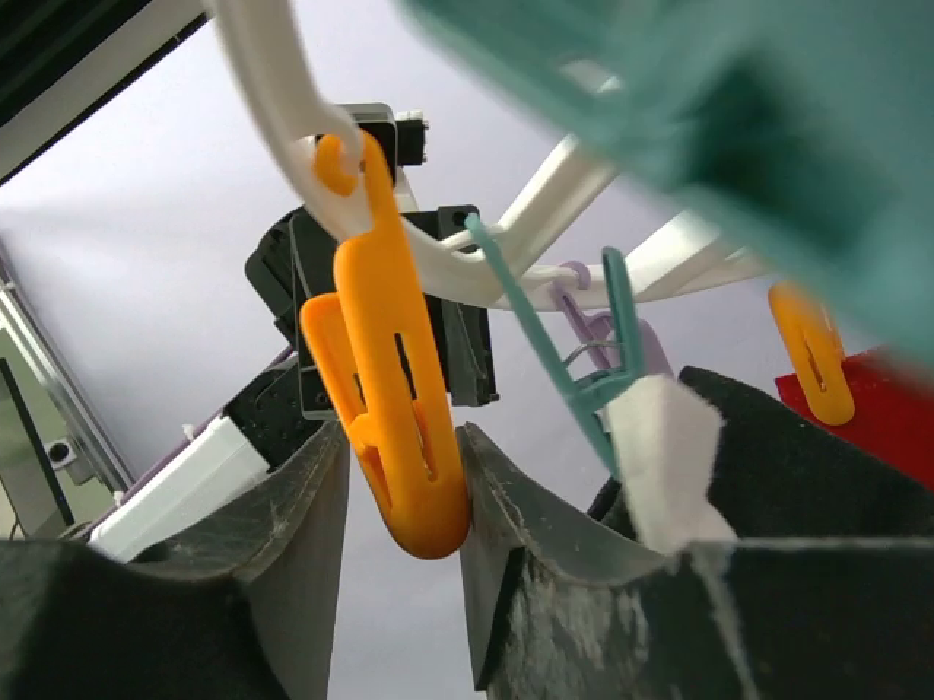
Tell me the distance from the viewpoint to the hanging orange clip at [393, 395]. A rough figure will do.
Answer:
approximately 5 inches
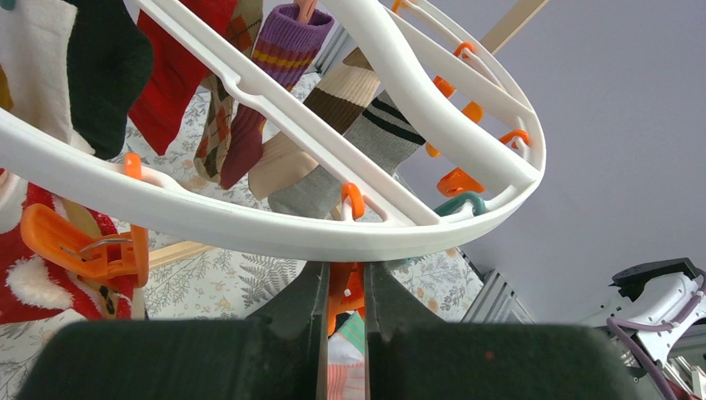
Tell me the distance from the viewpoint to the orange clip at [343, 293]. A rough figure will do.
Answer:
approximately 5 inches
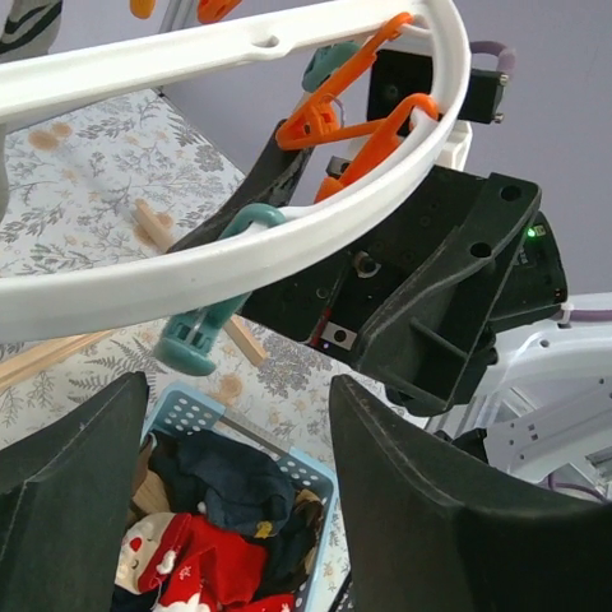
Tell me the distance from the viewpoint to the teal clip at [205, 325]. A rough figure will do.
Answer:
approximately 6 inches
